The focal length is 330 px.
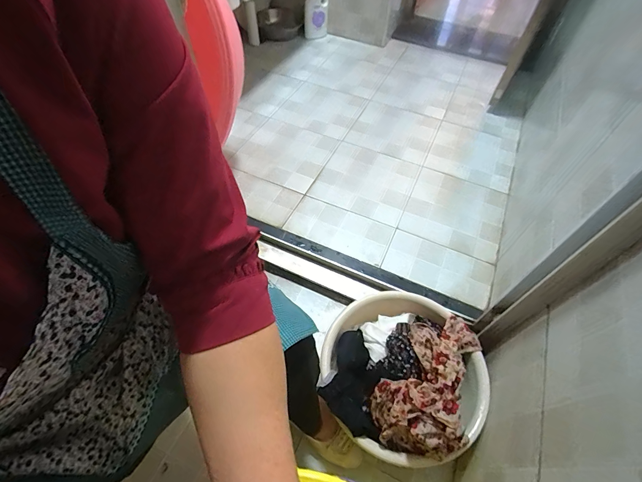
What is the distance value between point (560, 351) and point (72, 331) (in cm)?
57.4

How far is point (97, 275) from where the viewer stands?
23.2 cm

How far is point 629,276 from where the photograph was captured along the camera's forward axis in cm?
38.4

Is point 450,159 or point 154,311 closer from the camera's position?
point 154,311

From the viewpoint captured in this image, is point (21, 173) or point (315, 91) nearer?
point (21, 173)

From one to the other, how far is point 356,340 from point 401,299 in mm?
144

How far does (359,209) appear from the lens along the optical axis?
1.006m

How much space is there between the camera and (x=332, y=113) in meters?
1.332

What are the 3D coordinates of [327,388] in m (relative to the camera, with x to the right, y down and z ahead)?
(0.013, 0.270, 0.598)

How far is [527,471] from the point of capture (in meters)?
0.421

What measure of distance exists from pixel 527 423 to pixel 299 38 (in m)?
1.868

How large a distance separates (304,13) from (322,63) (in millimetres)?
328

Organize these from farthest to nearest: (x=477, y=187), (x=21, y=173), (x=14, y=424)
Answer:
(x=477, y=187) → (x=14, y=424) → (x=21, y=173)

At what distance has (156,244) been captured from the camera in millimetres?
238

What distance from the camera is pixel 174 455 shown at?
0.655m

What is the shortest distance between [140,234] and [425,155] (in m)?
1.103

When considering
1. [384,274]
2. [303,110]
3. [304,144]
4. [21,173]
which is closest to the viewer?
[21,173]

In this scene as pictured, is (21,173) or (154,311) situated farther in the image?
(154,311)

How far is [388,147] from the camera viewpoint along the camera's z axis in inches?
46.99

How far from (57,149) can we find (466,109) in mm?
1437

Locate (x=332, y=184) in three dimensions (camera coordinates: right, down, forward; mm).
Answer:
(37, -186, 1066)

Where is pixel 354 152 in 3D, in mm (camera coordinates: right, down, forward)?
(119, -316, 1169)

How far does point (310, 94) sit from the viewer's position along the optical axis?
143.1cm
